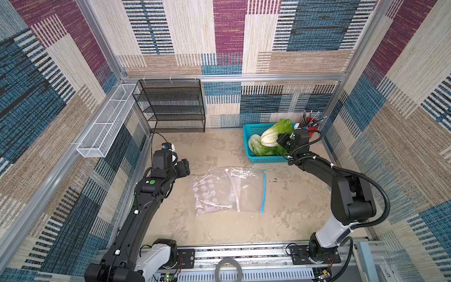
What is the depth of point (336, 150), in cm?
108.7
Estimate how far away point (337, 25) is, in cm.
78.8
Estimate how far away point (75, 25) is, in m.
0.677
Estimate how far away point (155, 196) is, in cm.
50.5
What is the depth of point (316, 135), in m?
1.200
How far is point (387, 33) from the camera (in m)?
0.726
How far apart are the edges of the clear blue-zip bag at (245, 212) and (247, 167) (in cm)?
24.5
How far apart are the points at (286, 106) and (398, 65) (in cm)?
54.5
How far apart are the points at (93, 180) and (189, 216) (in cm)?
44.3
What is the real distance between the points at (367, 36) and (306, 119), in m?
0.476
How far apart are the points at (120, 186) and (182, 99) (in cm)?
59.4
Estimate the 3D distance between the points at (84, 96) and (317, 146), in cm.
124.3
